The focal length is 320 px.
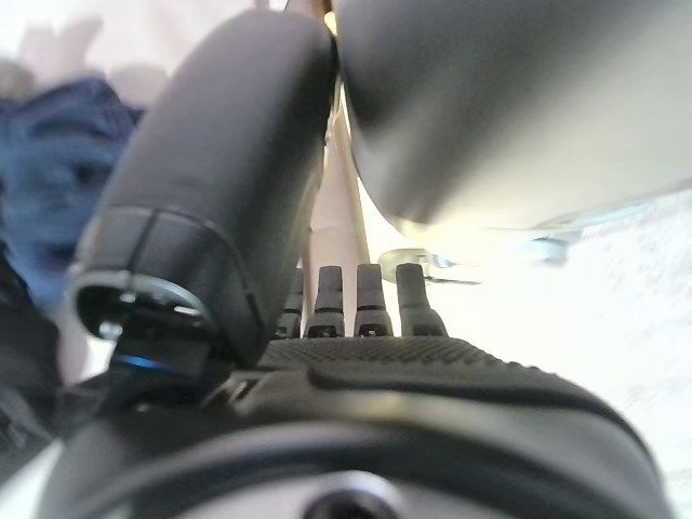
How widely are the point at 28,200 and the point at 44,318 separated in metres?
0.113

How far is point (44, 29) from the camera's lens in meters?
0.401

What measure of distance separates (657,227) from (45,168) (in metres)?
0.804

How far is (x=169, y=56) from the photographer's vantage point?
0.428 m

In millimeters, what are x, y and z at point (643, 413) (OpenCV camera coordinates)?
(517, 249, 511)

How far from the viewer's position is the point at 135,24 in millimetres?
418

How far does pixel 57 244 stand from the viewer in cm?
30.5

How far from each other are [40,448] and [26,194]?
0.232 metres

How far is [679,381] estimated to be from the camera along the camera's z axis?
495mm

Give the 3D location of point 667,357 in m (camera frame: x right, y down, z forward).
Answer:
(0.543, 0.156, 0.500)

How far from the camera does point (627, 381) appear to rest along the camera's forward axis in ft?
1.699

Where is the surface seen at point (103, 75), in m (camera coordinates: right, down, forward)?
(-0.260, -0.219, 0.392)

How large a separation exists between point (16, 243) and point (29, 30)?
0.306 m

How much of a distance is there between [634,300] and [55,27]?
90.8 centimetres

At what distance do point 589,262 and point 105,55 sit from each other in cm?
75.5

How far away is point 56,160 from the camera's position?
30.2cm

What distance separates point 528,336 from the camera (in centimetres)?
56.1

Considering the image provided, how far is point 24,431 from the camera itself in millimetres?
285
